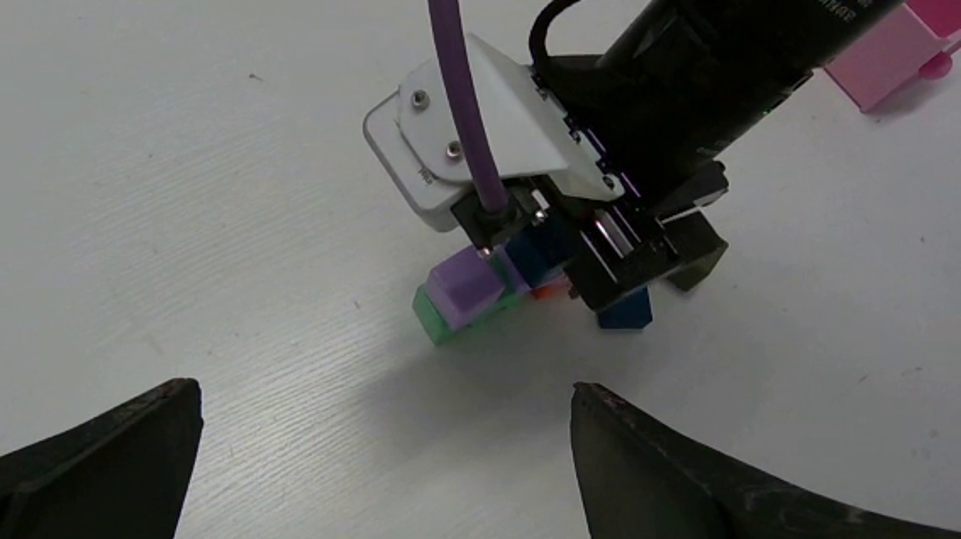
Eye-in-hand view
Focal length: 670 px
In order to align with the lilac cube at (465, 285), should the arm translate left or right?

Right

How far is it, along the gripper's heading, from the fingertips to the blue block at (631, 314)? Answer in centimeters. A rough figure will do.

Approx. 18 cm

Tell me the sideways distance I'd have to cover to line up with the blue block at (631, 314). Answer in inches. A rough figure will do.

Right 6 in

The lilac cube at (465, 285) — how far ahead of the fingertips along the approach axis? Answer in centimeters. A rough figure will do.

Approx. 16 cm

